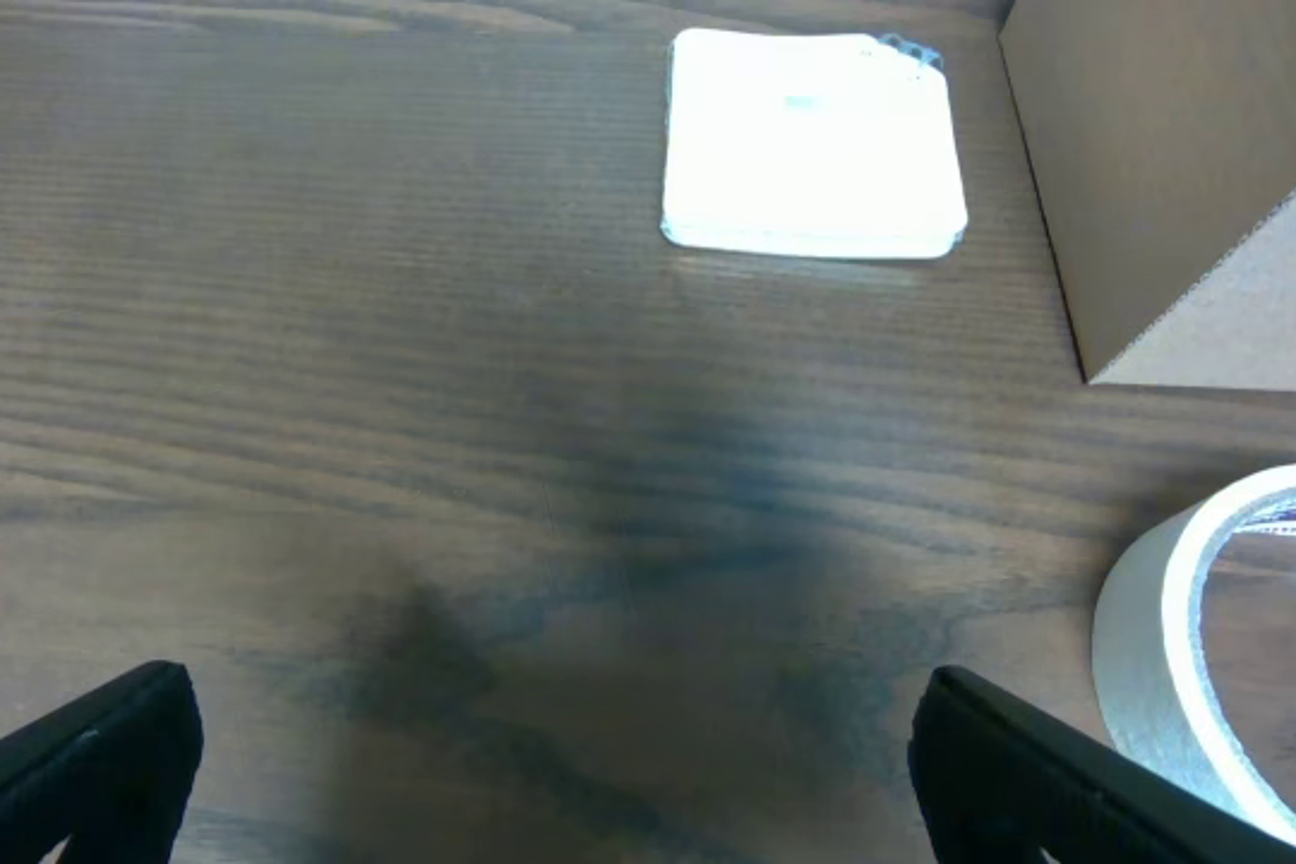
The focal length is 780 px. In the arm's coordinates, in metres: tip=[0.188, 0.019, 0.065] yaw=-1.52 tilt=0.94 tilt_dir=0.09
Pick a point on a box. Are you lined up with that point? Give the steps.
Box: pixel (1158, 82)
Going straight down, the gripper lands at: (563, 763)
Gap right in the picture ≈ 0.139 m
Gap up in the picture ≈ 0.142 m
Picture right, in the arm's axes = (cos(yaw), sin(yaw)) = (cos(-1.52), sin(-1.52)) = (0.051, -0.999)
Picture up, in the arm's axes = (-sin(yaw), cos(yaw)) = (0.999, 0.051)
Move = gap right × picture right + gap up × picture up = 0.139 × (0.051, -0.999) + 0.142 × (0.999, 0.051) = (0.149, -0.132) m
New position = tip + move = (0.188, 0.019) + (0.149, -0.132) = (0.337, -0.113) m
Distance to move = √(0.149² + (-0.132)²) = 0.199 m
Lined up (within 0.02 m)? 0.199 ≥ 0.02, so no
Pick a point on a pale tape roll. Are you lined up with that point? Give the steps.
Pale tape roll: pixel (1162, 716)
Going straight down, the gripper lands at: (563, 763)
Gap right in the picture ≈ 0.110 m
Gap up in the picture ≈ 0.006 m
Picture right, in the arm's axes = (cos(yaw), sin(yaw)) = (cos(-1.52), sin(-1.52)) = (0.051, -0.999)
Picture up, in the arm's axes = (-sin(yaw), cos(yaw)) = (0.999, 0.051)
Move = gap right × picture right + gap up × picture up = 0.110 × (0.051, -0.999) + 0.006 × (0.999, 0.051) = (0.012, -0.110) m
New position = tip + move = (0.188, 0.019) + (0.012, -0.110) = (0.200, -0.091) m
Distance to move = √(0.012² + (-0.110)²) = 0.111 m
Lined up (within 0.02 m)? 0.111 ≥ 0.02, so no
